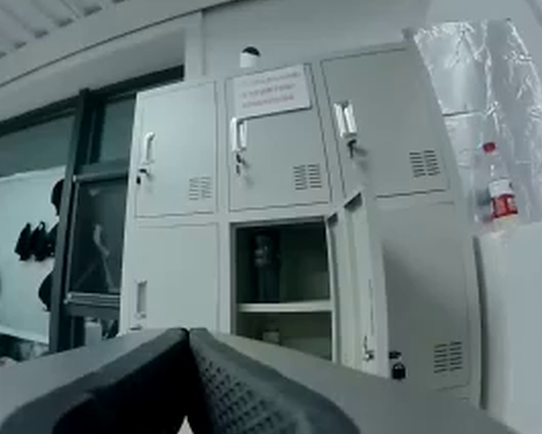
Q: Please identify which of pixel x=445, y=306 and pixel x=39, y=178 is nearest the camera.
A: Pixel x=445, y=306
Q: How far into the scene is pixel x=98, y=227, counting from the camera in m?
A: 1.75 m
Q: I'd like the distance from the camera to pixel x=35, y=53. Use m.
A: 1.68 m
Q: How far apart are pixel x=35, y=53 and pixel x=39, y=178 in real space, point to point in m?
A: 1.01 m
Q: Tell me the distance from the viewpoint to pixel x=327, y=335. Use m.
A: 1.12 m
